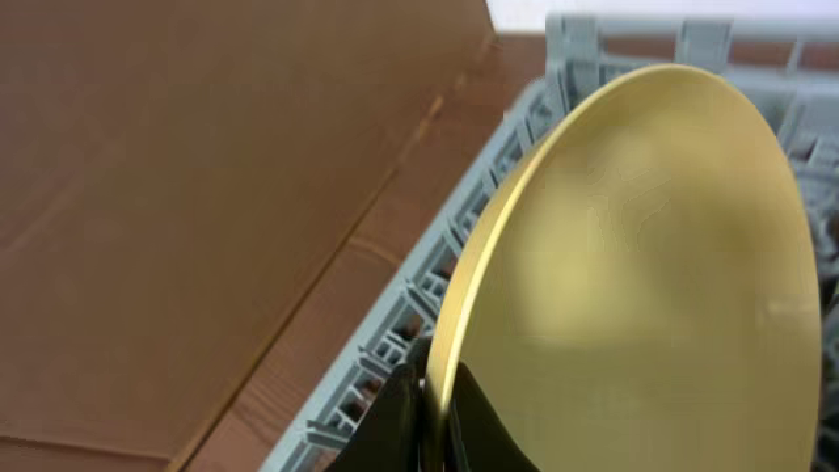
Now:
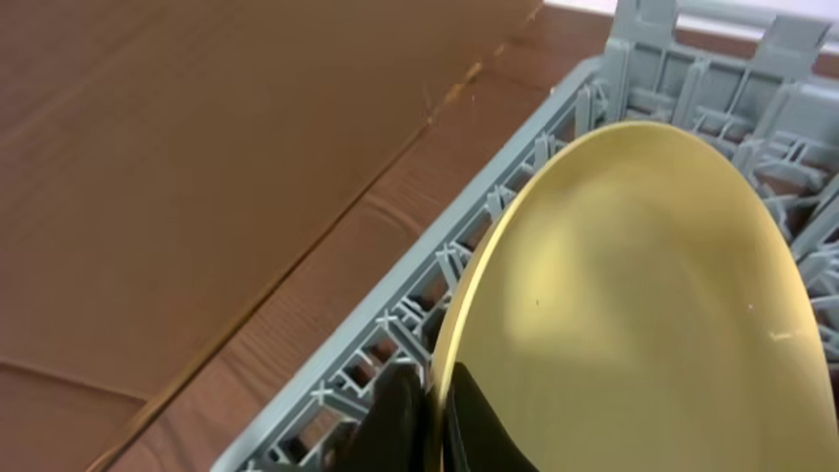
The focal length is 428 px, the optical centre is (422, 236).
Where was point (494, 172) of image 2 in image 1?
[460, 200]
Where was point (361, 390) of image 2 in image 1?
[355, 424]
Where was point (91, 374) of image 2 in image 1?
[114, 441]
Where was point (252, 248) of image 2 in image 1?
[248, 304]
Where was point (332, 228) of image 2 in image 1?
[322, 274]
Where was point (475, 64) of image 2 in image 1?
[437, 99]
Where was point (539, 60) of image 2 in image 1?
[495, 88]
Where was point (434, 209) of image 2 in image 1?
[412, 242]
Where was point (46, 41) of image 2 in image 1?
[40, 159]
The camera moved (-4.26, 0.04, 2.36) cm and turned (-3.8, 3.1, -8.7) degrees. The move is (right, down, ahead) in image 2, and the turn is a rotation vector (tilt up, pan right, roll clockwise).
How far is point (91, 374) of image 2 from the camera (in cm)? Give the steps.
Match in image 1: (114, 441)
Lens distortion: small
Corrected for the turn = (114, 441) rotated by (3.8, -3.1, 8.7) degrees = (60, 364)
Disparity in x = 60 - 91 = -31 px
Pixels from centre = 60 - 422 = -362 px
Depth = (focal length × move right - pixels from centre × move ahead) / disparity = (428 × (-4.26) - (-362) × 2.36) / (-31) = (-1823.28 - (-854.32)) / (-31) = -968.96 / (-31) = 31.3 cm
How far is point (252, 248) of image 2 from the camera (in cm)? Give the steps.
Match in image 1: (248, 304)
Lens distortion: small
Corrected for the turn = (248, 304) rotated by (3.8, -3.1, 8.7) degrees = (215, 247)
Disparity in x = 215 - 252 = -37 px
Pixels from centre = 215 - 422 = -207 px
Depth = (focal length × move right - pixels from centre × move ahead) / disparity = (428 × (-4.26) - (-207) × 2.36) / (-37) = (-1823.28 - (-488.52)) / (-37) = -1334.76 / (-37) = 36.1 cm
